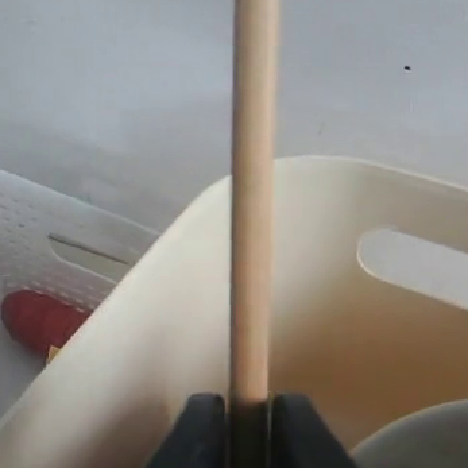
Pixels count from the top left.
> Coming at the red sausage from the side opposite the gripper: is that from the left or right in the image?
Left.
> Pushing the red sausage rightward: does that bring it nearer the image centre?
Yes.
